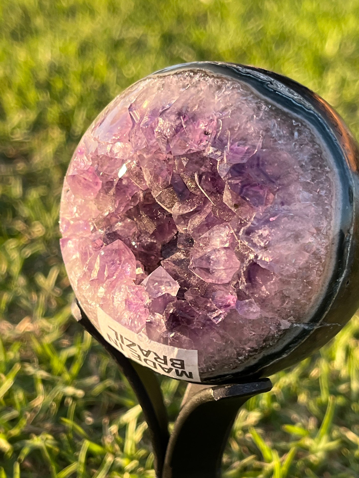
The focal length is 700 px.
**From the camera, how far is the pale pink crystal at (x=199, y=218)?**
17.7 centimetres.

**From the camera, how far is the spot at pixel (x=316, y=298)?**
17.2 centimetres.

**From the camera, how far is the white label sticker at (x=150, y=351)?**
18.4 centimetres.

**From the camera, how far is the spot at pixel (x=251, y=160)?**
17.0 centimetres.

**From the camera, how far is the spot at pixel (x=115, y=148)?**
18.4 centimetres.

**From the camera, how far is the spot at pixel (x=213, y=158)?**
17.3 centimetres.

